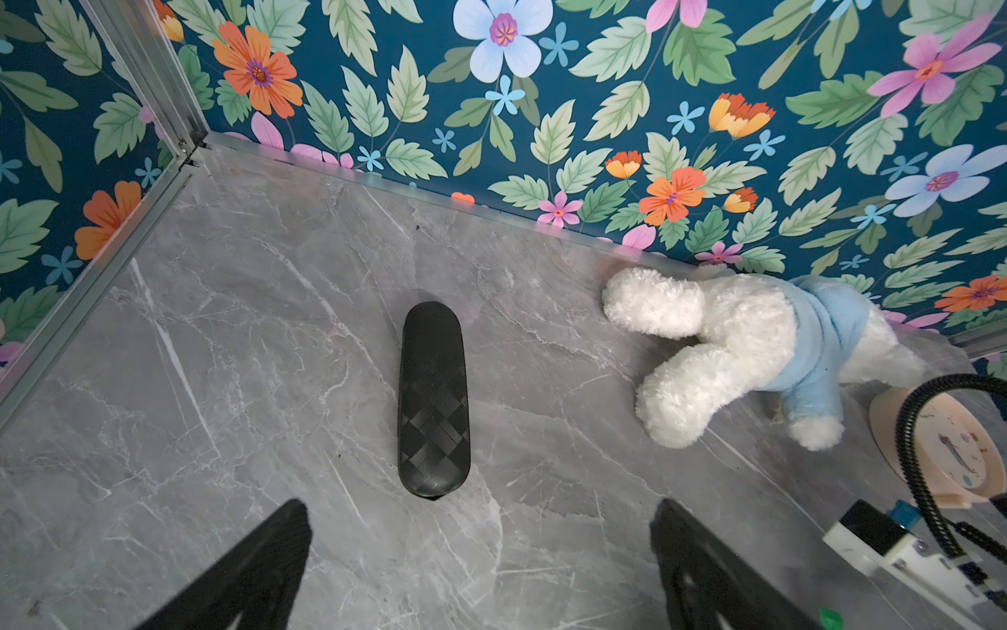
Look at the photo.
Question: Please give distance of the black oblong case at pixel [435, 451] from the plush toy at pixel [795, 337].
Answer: Somewhere around 352 millimetres.

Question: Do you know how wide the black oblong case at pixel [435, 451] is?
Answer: Probably around 59 millimetres.

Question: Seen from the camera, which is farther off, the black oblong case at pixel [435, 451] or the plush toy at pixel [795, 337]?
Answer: The plush toy is deeper.

